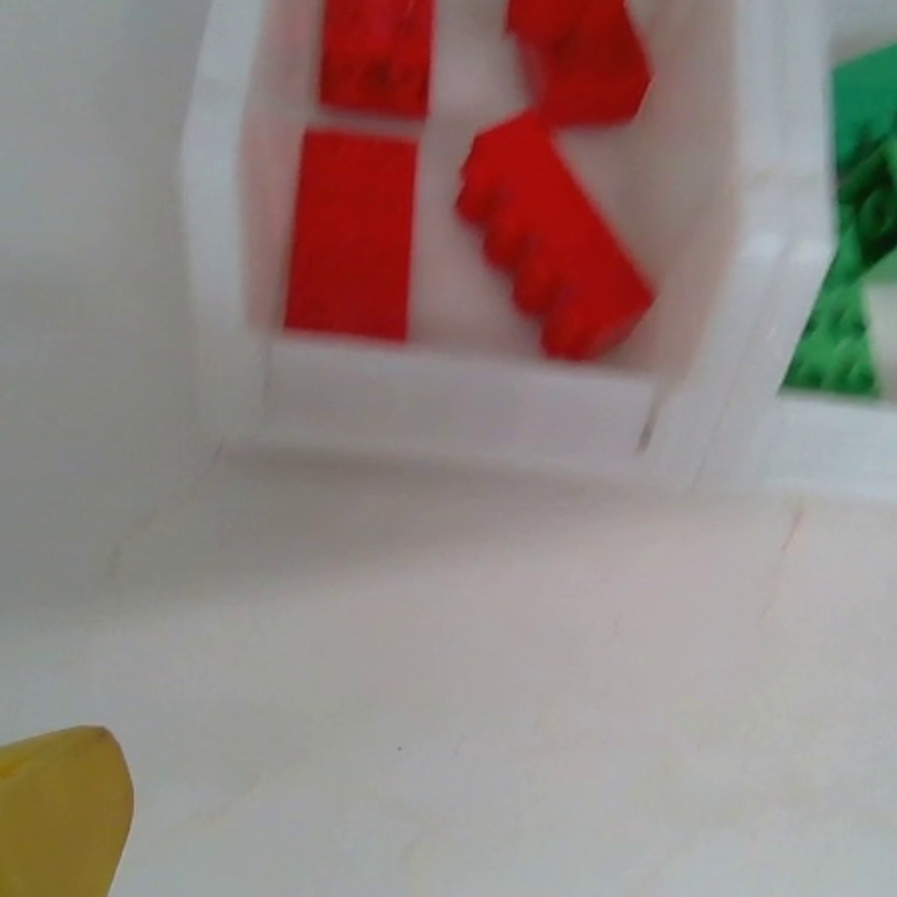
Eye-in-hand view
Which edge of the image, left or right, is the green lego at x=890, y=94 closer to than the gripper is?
right
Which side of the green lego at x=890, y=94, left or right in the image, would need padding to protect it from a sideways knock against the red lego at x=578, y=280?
left
